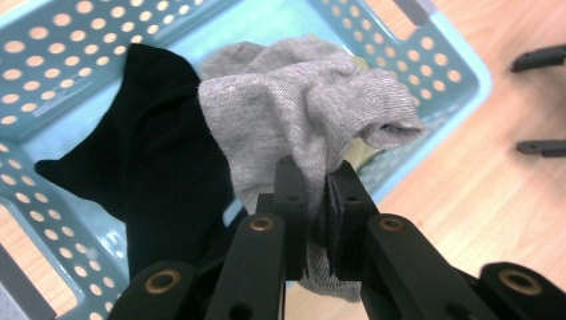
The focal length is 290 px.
ok so the black garment at (152, 175) and the grey sock at (303, 120), which one is further away from the camera in this shot
Answer: The black garment
What depth would a depth sensor at the camera report for the blue perforated basket at (59, 60)? Roughly is fine.
Answer: Approx. 0.19 m
In this image, is the spot at pixel (236, 212) over 0.1 m away from the camera? Write 1 for yes and 0 for no.
Answer: 1
Next, the distance between the grey sock at (303, 120) and the black garment at (152, 175). Roughly is fine.
Answer: Approx. 0.16 m
If you measured straight from the blue perforated basket at (59, 60) to the spot at pixel (465, 52) with a ruler, what would you get? Roughly is fine.
Answer: Approx. 0.27 m
Give the depth of the spot at pixel (138, 195) relative to the camera. Roughly is fine.
Answer: Approx. 0.21 m
